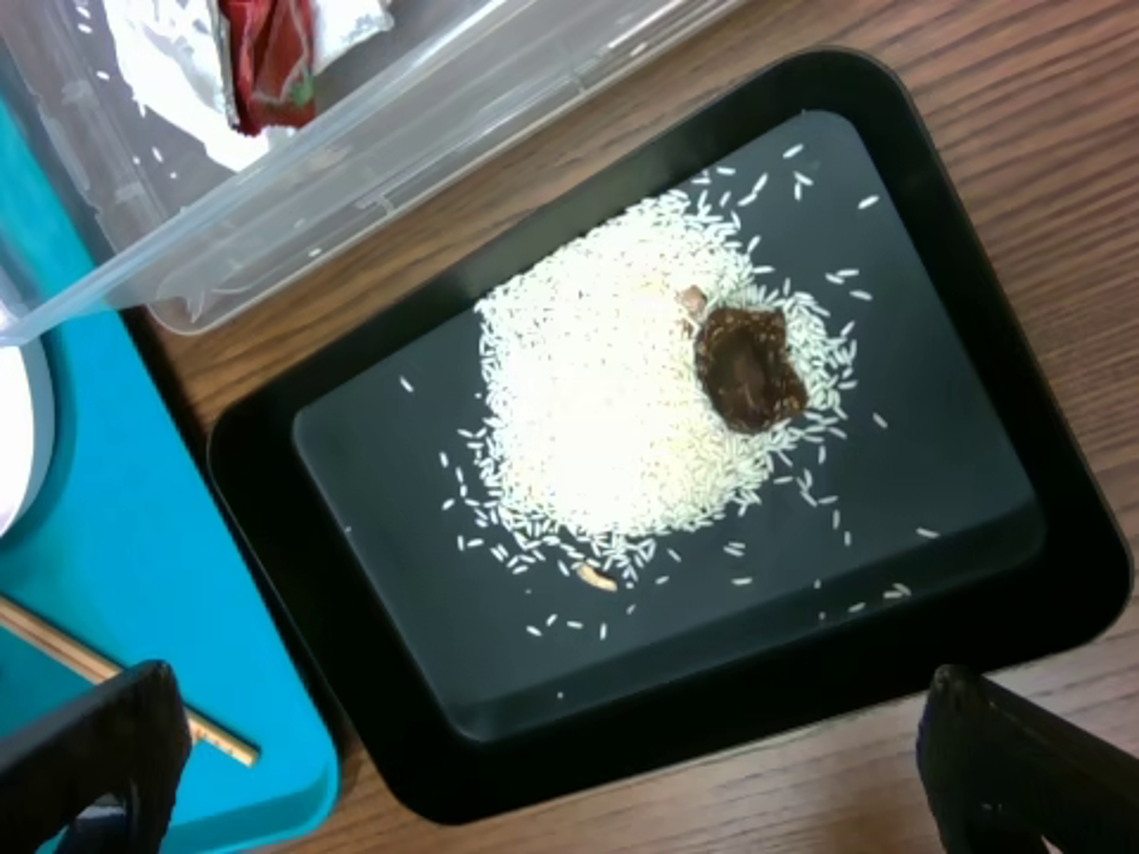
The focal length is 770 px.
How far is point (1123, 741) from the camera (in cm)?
25.7
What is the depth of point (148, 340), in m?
0.344
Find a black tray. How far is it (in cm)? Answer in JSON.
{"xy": [504, 719], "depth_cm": 33.2}
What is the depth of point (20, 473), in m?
0.371
